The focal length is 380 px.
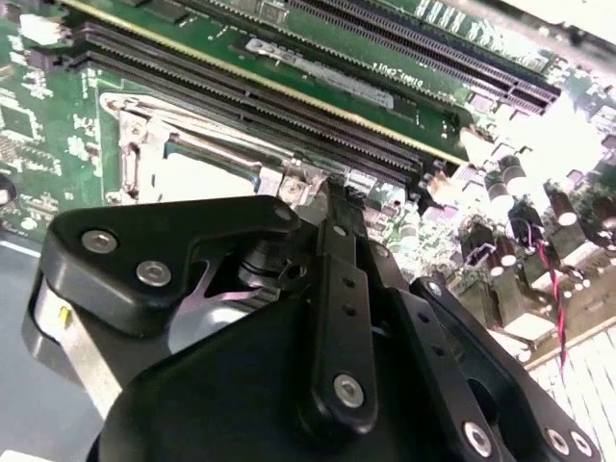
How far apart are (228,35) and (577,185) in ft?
0.451

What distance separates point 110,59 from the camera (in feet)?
0.453

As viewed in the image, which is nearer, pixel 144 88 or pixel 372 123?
pixel 372 123

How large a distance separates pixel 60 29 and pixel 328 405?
0.140 meters

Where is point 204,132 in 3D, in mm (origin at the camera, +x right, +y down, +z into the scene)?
(-41, -39, 154)

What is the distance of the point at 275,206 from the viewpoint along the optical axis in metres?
0.117

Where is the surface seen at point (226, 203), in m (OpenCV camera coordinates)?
(-0.022, -0.007, 0.104)

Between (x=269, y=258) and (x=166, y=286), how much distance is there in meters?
0.044

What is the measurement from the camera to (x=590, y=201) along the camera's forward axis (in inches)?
5.82

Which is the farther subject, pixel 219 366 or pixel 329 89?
pixel 329 89

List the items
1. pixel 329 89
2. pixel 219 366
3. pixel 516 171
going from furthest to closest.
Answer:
1. pixel 516 171
2. pixel 329 89
3. pixel 219 366

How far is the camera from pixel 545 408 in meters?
0.084

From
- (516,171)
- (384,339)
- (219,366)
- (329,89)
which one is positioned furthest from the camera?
(516,171)

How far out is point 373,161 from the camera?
5.91 inches

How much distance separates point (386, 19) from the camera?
0.357 feet

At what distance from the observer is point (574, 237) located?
15.1 centimetres

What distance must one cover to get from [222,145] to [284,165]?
0.087ft

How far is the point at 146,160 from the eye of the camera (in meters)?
0.164

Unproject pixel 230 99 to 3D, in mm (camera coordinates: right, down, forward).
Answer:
(-29, -49, 145)

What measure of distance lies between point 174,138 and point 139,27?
0.059m

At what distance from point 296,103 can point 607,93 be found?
4.02 inches

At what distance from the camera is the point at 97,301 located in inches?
2.68

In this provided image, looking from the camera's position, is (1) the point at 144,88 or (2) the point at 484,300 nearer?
(1) the point at 144,88
